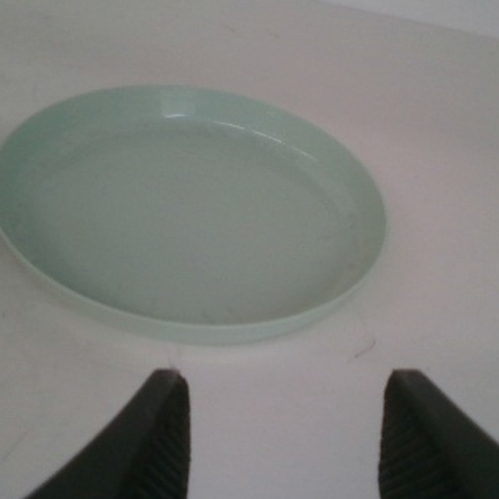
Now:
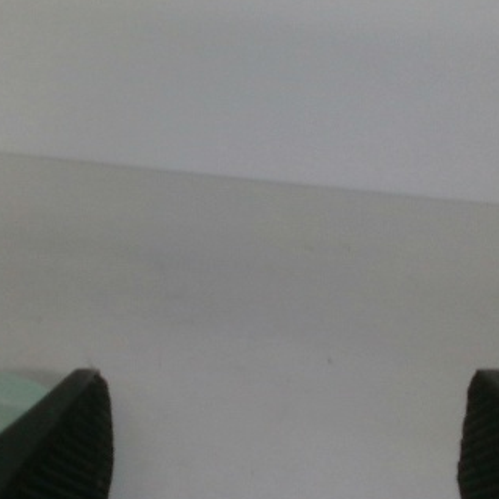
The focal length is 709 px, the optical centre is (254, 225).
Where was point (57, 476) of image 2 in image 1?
on the gripper
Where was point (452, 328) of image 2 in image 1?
[379, 113]
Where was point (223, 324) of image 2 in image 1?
[110, 73]
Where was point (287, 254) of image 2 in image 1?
[195, 33]
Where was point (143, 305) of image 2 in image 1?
[11, 44]
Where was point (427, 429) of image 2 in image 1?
[348, 185]
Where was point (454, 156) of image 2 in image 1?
out of view
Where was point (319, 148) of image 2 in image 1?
out of view
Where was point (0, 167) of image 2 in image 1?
out of view
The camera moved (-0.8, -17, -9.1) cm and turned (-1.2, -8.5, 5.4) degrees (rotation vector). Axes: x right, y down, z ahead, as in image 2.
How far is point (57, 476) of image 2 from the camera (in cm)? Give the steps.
In image 1: it moves with the camera, so can't triangulate
Estimated depth ≈ 9.2 cm
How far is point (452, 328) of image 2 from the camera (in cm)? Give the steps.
In image 1: (379, 113)
Lens distortion: small
With the camera's turn undone = (379, 113) rotated by (1.2, 8.5, -5.4) degrees = (479, 76)
Shift in y = 76 − 328 = -252 px
Pixels from centre = 76 − 225 = -149 px
Depth = (focal length × move down − pixels from centre × move ahead) / shift = (709 × (-17) − (-149) × (-9.1)) / (-252) = (-12053 − 1355.9) / (-252) = -13408.9 / (-252) = 53.2 cm
